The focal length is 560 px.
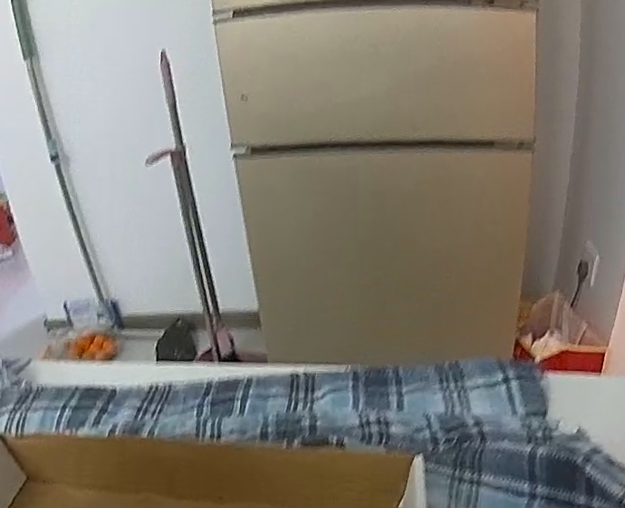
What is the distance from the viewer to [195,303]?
1.756 metres

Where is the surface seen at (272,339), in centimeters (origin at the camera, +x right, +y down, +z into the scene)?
(-8.5, 17.8, 115.6)

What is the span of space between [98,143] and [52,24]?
39.5 centimetres

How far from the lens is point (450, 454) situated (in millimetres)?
283

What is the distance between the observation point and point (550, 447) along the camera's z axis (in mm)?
252

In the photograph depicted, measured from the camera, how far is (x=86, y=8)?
1355 mm

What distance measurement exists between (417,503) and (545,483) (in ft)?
0.257

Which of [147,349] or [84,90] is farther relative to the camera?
[147,349]

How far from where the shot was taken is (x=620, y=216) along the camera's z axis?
3.562ft

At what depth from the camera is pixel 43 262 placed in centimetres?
174.2

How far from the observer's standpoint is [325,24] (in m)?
0.858

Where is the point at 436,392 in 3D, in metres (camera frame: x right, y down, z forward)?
(0.079, 0.087, 0.341)

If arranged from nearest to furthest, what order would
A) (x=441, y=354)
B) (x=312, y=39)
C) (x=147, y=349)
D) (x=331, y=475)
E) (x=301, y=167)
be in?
1. (x=331, y=475)
2. (x=312, y=39)
3. (x=301, y=167)
4. (x=441, y=354)
5. (x=147, y=349)

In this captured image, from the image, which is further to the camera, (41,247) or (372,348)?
(41,247)

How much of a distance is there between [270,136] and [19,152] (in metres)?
1.044

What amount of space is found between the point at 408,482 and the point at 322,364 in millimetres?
928

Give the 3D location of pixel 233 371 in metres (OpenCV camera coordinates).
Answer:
(-0.056, 0.081, 0.383)

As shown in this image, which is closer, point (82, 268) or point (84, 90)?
point (84, 90)

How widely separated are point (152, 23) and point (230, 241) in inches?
26.71

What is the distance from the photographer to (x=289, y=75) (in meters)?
0.904

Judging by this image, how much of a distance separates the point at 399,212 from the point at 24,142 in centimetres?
121.8

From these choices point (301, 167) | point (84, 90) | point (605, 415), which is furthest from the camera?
point (84, 90)

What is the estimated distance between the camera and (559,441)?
0.922 feet
